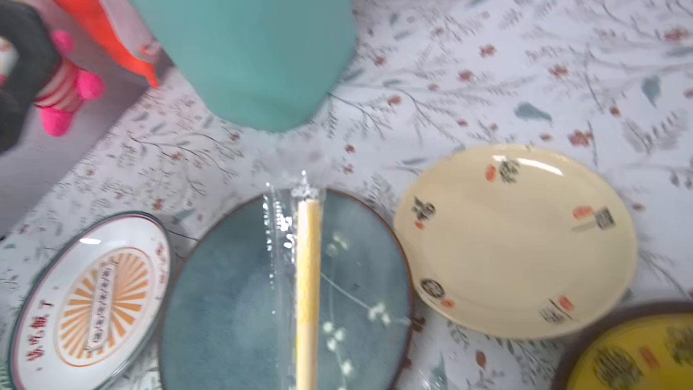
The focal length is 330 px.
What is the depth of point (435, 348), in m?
0.236
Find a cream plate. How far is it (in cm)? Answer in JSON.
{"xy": [85, 323], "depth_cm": 35.3}
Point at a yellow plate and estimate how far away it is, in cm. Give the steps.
Position in the image: (515, 232)
Edges: (485, 146), (553, 336)
Apparent span = sqrt((553 - 485)**2 + (336 - 146)**2) = 202 px
Actual span ~ 15.1 cm
Depth = focal length * actual span / apparent span = 330 * 15.1 / 202 = 24.7 cm
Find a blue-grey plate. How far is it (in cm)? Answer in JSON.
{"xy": [221, 329], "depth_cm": 29.0}
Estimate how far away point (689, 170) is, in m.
0.238
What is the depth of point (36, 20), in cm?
10.2
